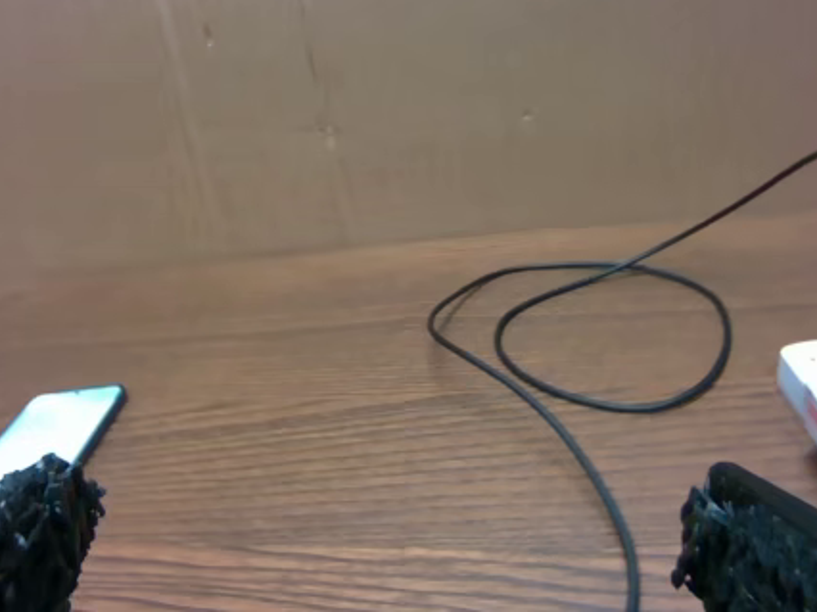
Depth estimate for the phone located at <62, 423>, please. Use centimetres. Just the number.
Answer:
43.0
How much lateral travel brings the tool tip in line with the phone located at <62, 423> (centimetres)?
Answer:
23.6 to the left
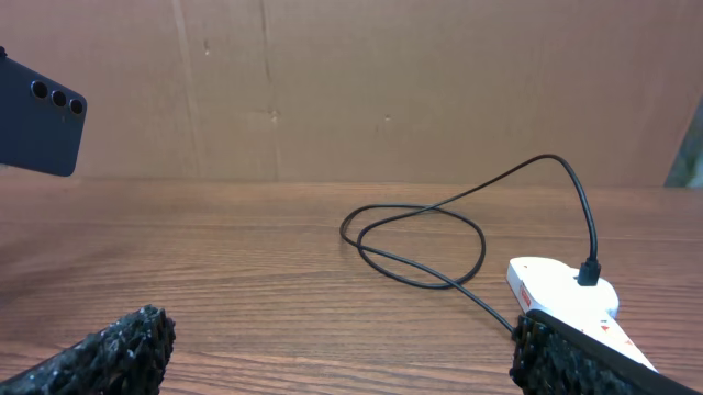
Depth estimate for the phone located at <42, 108>, please. Use centimetres. Just the number.
Answer:
28.0
How much lateral travel brings the tool tip in line with the phone located at <42, 108> (centimetres)?
Answer:
24.4 to the left
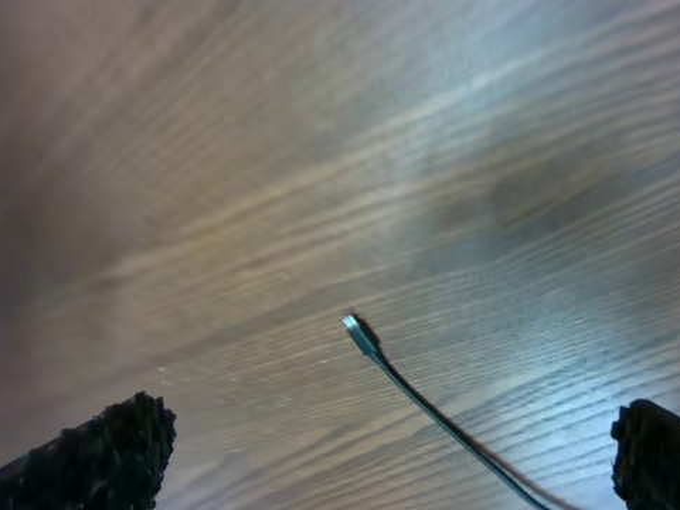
Depth estimate for the long thin black charger located at <363, 335>, please. Use centimetres. Just the number.
Answer:
28.1
How much lateral travel brings the tool tip in line with the long thin black charger located at <363, 335> (centimetres)?
Answer:
2.4 to the left
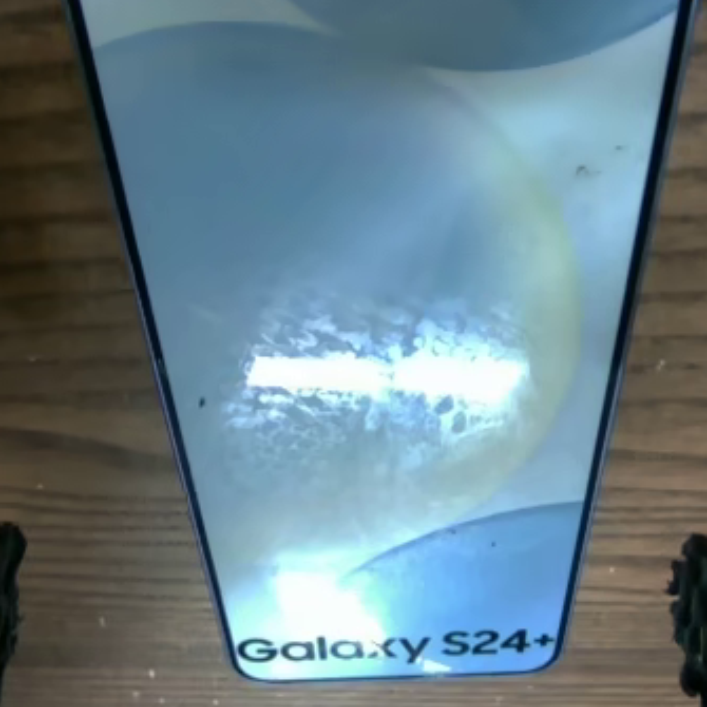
Depth estimate for the phone located at <387, 112>, please. Use centimetres. Just the number.
Answer:
8.8
How much lateral travel brings the tool tip in line with the phone located at <387, 112> (centimetres)?
Answer:
0.5 to the right
